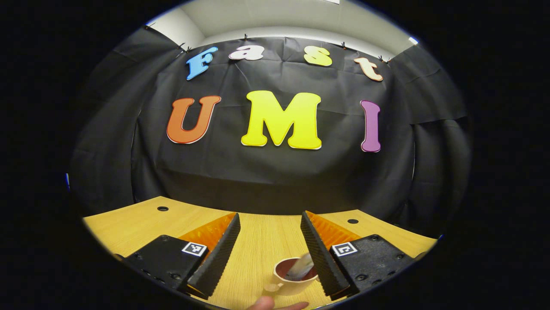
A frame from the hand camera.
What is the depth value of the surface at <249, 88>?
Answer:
55.5 cm
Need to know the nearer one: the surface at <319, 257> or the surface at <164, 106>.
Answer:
the surface at <319, 257>
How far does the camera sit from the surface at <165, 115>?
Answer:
51.0 cm
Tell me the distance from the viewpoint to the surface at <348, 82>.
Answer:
56.5 cm
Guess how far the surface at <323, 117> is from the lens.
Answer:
55.8 cm
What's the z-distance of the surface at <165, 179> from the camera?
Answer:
51.0 cm
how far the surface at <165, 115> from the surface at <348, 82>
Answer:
99.4 cm
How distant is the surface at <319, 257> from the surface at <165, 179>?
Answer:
71.5 cm
